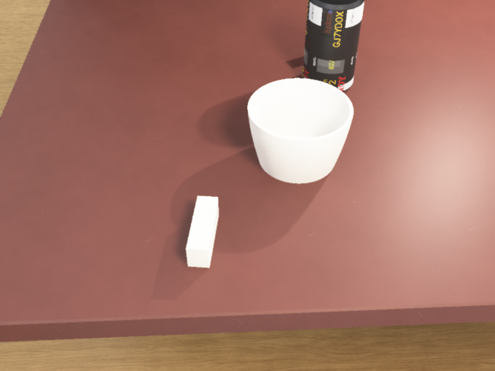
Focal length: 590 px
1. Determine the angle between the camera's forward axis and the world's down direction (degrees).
Roughly 47°.
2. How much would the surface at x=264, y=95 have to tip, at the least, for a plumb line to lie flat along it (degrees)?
Roughly 5°.
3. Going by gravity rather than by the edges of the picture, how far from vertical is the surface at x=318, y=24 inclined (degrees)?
Roughly 0°.
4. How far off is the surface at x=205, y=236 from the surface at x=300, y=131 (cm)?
Roughly 21 centimetres.
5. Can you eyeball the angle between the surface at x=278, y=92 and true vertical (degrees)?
Roughly 6°.
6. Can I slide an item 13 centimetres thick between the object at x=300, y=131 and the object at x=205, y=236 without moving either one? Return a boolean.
False
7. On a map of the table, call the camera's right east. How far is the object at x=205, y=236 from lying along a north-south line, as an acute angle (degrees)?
Roughly 5°.
